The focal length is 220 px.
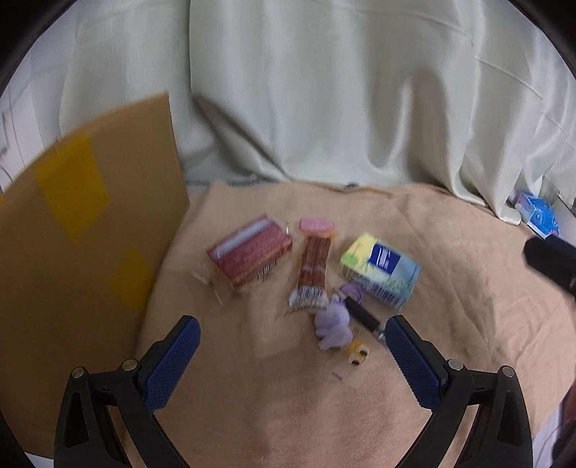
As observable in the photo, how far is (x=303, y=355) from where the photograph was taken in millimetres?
162

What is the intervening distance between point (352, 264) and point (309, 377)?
106 millimetres

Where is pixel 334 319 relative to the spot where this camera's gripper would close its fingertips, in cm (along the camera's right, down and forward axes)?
(3.3, 2.1, 3.8)

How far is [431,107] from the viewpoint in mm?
231

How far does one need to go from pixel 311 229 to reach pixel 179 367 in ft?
0.66

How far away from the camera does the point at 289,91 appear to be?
24.3 cm

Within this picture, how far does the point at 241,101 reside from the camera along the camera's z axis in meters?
0.24

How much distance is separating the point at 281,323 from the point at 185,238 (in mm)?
143

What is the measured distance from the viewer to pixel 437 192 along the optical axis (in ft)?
1.08

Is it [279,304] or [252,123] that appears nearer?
[279,304]

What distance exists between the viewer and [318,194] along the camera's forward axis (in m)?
0.31

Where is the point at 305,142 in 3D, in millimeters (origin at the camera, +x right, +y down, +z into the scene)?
(19, -160, 305)

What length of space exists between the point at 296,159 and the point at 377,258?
0.20 metres

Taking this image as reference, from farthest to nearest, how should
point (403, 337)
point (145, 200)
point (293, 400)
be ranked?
1. point (145, 200)
2. point (293, 400)
3. point (403, 337)

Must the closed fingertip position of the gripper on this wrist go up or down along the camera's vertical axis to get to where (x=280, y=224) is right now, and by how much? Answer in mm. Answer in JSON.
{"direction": "up", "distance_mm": 65}

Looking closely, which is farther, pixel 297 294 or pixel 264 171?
pixel 264 171

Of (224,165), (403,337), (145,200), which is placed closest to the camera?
(403,337)

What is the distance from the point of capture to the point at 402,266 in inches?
7.75

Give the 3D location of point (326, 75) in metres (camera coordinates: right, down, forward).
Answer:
(0.045, -0.235, 0.228)

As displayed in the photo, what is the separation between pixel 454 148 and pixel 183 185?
1.370ft

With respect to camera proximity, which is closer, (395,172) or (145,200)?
(145,200)

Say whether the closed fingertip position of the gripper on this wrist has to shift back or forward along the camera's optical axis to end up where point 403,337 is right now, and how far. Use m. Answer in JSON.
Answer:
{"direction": "back", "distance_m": 0.048}

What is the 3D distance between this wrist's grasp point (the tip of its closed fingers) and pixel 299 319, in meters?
0.06

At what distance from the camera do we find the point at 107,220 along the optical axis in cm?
12.6

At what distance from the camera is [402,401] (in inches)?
5.14

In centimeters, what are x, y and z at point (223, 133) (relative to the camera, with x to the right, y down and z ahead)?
(-10.3, -17.3, 28.5)

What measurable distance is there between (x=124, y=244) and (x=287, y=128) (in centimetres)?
25.6
